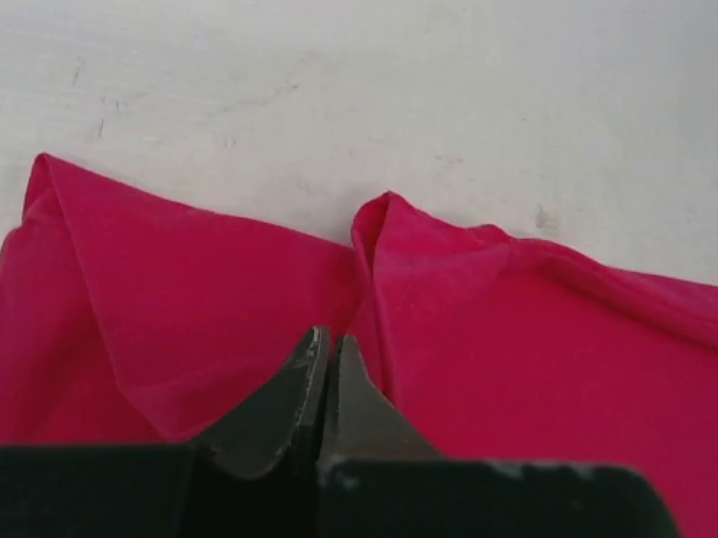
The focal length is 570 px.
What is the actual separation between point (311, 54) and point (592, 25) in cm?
18.1

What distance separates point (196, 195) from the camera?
0.758ft

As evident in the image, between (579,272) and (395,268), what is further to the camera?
(579,272)

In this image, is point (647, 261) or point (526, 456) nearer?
point (526, 456)

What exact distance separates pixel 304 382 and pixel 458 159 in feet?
0.670

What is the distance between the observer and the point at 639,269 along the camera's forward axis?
322 millimetres

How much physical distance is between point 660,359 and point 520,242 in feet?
0.379

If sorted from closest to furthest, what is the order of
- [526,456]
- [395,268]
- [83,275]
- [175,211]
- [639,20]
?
[83,275] < [175,211] < [395,268] < [526,456] < [639,20]

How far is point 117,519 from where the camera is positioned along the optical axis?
3.0cm

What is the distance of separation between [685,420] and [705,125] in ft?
0.609

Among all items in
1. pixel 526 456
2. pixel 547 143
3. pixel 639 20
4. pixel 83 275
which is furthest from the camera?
pixel 639 20

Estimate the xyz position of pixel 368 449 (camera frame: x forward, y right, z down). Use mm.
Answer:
(76, 1, 24)

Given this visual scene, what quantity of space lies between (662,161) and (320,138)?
21.6cm

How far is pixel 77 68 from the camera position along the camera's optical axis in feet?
0.722

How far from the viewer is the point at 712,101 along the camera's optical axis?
370mm

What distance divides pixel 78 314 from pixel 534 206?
221 millimetres

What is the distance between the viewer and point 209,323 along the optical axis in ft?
0.736

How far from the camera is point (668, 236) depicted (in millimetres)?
335

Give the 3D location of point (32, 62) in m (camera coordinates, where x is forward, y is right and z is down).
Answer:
(0.214, -0.124, -0.078)

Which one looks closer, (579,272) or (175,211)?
(175,211)

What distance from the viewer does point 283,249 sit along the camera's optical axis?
0.788 ft

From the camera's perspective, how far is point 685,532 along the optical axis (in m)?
0.305

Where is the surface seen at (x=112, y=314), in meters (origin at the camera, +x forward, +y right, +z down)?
(0.205, -0.090, 0.017)
